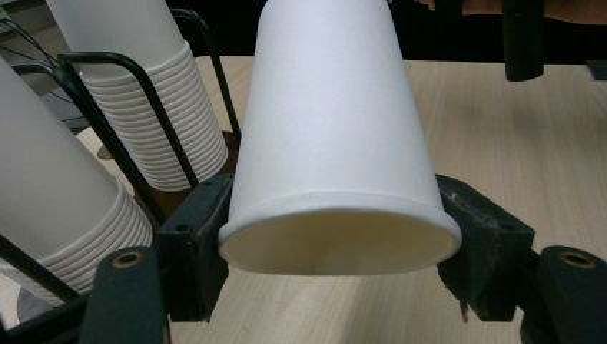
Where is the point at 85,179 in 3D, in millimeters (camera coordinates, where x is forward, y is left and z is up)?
(167, 119, -4)

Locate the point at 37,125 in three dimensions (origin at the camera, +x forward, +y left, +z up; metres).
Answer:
(0.147, 0.127, 0.023)

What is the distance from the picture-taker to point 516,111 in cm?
29.9

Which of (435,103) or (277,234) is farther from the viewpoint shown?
(435,103)

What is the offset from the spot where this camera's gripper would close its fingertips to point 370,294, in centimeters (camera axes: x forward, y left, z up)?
(6.8, -2.9, -6.4)

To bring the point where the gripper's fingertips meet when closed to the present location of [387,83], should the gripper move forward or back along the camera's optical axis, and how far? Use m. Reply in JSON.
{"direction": "back", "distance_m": 0.038}

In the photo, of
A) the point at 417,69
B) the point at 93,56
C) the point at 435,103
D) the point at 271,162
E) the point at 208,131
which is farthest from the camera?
the point at 417,69

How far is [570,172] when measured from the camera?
0.232 m

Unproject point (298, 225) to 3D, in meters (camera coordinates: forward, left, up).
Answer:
(0.062, 0.001, -0.011)

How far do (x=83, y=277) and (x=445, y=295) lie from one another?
0.206 metres

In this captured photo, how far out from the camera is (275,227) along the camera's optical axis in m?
0.063

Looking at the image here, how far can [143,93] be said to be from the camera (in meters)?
0.198

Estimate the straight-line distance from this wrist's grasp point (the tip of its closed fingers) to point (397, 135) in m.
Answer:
0.049

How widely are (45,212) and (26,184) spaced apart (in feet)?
0.055

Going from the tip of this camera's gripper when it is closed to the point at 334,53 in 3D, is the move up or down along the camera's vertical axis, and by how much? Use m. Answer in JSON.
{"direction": "up", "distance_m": 0.036}

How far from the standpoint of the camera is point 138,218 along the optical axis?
205 mm

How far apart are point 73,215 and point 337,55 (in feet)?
0.538

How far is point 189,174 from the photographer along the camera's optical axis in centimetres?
22.9

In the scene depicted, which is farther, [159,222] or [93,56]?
[159,222]

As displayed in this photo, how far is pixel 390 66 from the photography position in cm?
8.0

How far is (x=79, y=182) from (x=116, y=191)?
0.089 feet

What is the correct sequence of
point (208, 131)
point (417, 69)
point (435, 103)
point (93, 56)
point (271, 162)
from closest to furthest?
point (271, 162) → point (93, 56) → point (208, 131) → point (435, 103) → point (417, 69)

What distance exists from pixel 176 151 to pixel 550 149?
0.293m

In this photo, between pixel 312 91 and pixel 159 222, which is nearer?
pixel 312 91

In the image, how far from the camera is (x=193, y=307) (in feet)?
0.231

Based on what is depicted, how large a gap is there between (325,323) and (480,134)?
0.217 m

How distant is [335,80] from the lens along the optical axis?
7.1 centimetres
